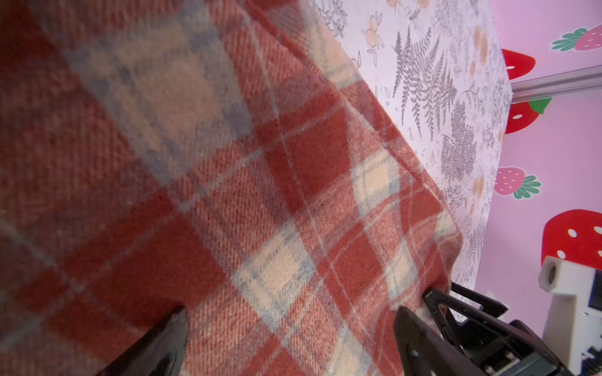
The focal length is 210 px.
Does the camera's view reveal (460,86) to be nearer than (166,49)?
No

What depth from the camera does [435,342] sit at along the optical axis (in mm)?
70

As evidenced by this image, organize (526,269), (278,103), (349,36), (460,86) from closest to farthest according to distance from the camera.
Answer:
(278,103), (349,36), (460,86), (526,269)

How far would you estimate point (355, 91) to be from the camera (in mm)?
150

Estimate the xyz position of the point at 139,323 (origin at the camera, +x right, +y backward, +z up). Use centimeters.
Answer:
(-5.8, -8.0, -4.5)

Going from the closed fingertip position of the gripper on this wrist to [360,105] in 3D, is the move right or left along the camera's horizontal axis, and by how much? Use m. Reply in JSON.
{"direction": "right", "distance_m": 0.049}

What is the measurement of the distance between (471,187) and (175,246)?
456 millimetres

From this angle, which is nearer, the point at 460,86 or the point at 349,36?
the point at 349,36

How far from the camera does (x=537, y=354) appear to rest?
0.173 meters

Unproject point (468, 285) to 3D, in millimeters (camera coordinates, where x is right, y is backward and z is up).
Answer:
(364, -435, -171)

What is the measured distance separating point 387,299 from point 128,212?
8.07 inches

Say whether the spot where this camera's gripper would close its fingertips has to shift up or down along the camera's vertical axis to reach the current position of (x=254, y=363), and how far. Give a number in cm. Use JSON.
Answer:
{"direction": "down", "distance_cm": 3.2}

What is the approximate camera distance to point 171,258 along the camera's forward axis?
0.275 feet

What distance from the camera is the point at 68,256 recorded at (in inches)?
2.65

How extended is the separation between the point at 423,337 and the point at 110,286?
0.111 metres

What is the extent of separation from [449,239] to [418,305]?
0.085m

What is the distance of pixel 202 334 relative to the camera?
0.305ft

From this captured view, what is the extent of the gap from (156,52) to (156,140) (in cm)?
3.0

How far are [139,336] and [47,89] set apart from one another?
3.27 inches

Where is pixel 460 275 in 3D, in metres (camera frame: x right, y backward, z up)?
(0.310, -0.388, -0.136)

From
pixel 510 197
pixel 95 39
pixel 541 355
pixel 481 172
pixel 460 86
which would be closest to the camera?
pixel 95 39

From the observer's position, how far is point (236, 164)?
0.098 meters

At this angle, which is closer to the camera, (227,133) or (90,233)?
(90,233)

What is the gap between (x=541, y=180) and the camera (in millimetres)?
457

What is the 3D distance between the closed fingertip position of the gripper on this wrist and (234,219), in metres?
0.049

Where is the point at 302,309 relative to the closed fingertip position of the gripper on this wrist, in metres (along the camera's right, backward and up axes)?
(0.007, -0.039, -0.016)

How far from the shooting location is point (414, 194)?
21.0 cm
